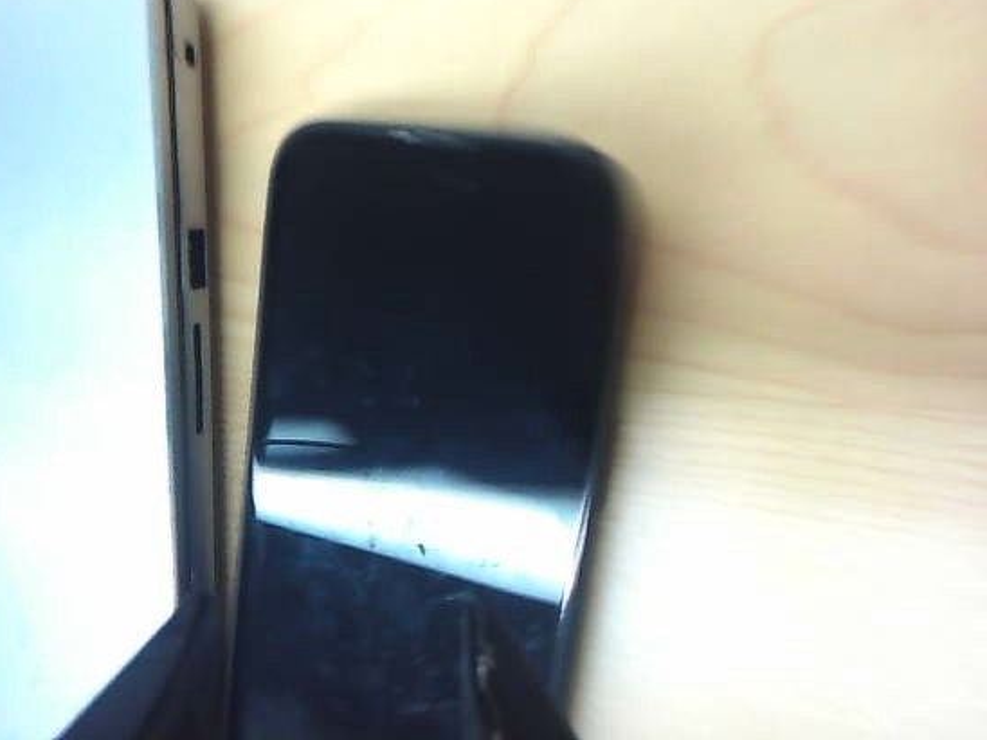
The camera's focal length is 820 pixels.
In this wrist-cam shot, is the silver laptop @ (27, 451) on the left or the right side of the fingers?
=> Left
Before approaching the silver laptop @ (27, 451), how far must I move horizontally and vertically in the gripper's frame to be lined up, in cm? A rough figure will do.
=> Left by 9 cm and down by 6 cm
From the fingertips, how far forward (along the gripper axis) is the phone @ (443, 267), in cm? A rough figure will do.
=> 8 cm
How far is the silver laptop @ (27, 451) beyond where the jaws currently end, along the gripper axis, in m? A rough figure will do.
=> 0.09 m
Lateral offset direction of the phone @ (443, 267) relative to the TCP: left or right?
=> Right
